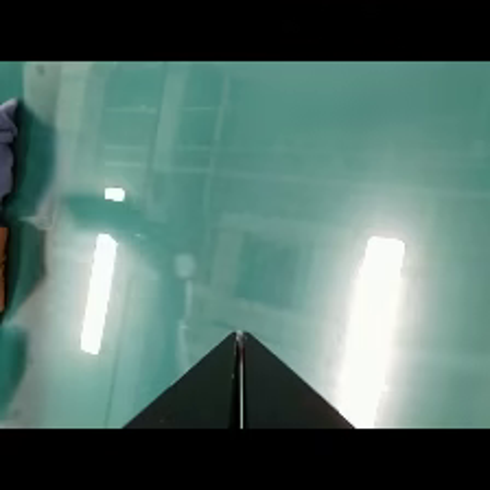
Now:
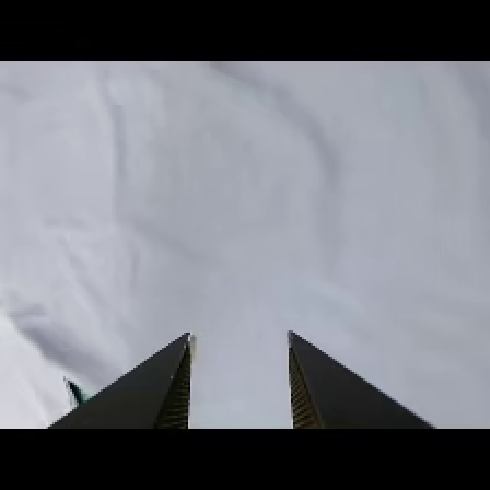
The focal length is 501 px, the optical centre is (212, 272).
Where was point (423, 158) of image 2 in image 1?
out of view
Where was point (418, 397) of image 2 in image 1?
out of view
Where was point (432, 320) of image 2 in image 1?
out of view
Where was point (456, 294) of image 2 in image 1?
out of view
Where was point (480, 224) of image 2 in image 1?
out of view
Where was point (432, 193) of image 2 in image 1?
out of view
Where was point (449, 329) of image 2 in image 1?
out of view
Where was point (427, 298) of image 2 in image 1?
out of view
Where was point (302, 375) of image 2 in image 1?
on the gripper
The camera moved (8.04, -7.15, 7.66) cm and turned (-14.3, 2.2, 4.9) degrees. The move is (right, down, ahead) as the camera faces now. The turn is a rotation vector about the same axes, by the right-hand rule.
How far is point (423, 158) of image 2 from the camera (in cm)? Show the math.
Same point in image 1: out of view, so can't triangulate
Estimated depth ≈ 26.6 cm
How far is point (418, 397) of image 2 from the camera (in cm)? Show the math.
Same point in image 1: out of view, so can't triangulate
Estimated depth ≈ 29.5 cm
